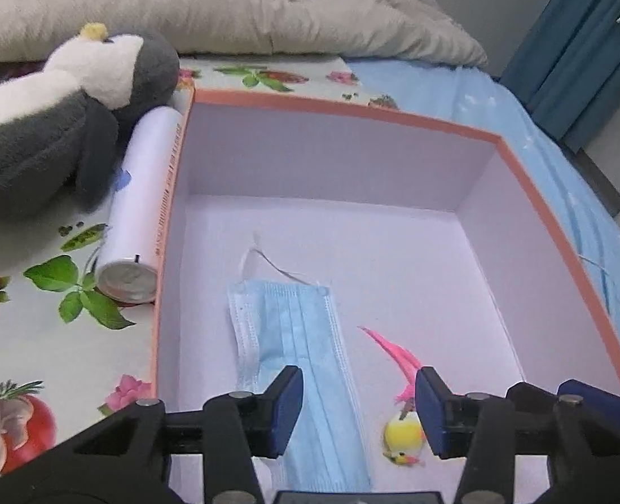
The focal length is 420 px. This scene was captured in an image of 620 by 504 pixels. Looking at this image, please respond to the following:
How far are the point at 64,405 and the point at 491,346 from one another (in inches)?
14.38

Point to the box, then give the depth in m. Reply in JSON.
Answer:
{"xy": [541, 194], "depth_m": 0.332}

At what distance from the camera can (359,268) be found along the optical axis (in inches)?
15.21

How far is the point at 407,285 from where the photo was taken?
1.267 feet

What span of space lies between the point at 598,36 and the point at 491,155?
1883 millimetres

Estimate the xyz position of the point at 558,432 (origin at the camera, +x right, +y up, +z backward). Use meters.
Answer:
(0.054, -0.040, -0.075)

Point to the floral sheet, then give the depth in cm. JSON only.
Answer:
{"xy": [22, 330], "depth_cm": 27.7}

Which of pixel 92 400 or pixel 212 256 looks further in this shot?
pixel 212 256

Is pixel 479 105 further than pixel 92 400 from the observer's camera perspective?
Yes

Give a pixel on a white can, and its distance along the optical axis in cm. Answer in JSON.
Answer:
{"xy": [141, 206], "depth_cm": 31.4}

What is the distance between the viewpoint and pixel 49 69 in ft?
1.096

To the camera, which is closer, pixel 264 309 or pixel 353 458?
pixel 353 458

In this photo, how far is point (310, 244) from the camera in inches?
15.43

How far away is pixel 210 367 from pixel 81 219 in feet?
0.628

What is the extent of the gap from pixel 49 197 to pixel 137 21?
301mm

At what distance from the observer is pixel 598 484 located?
0.050 metres

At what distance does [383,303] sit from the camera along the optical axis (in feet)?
1.205

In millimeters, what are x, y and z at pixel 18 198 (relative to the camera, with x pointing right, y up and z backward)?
(-236, 46, -279)

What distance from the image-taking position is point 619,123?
1691 mm

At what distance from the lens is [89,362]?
0.916 feet
